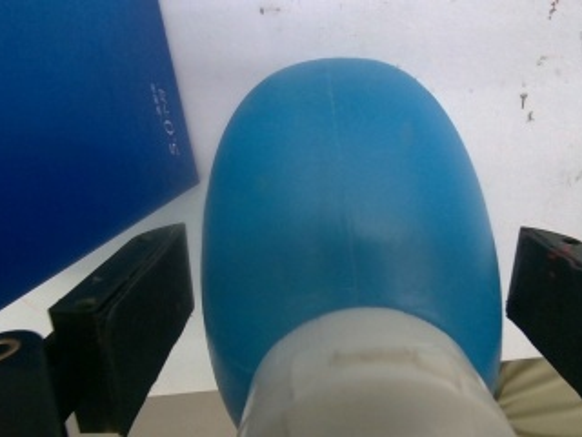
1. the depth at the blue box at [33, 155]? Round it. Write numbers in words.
Ten centimetres
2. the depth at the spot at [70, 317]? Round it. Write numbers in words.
Six centimetres
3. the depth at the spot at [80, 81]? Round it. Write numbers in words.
Twelve centimetres
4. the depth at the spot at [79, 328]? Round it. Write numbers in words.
Six centimetres
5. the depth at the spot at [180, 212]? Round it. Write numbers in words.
Twenty-three centimetres
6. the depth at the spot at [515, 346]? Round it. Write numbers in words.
Twenty-six centimetres
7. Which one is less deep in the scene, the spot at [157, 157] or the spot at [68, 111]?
The spot at [68, 111]
